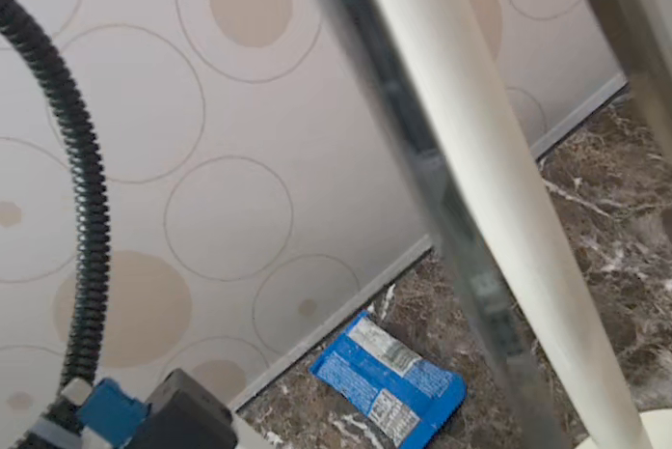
will need to grip the blue packet, how wide is it -> About 5.5 cm
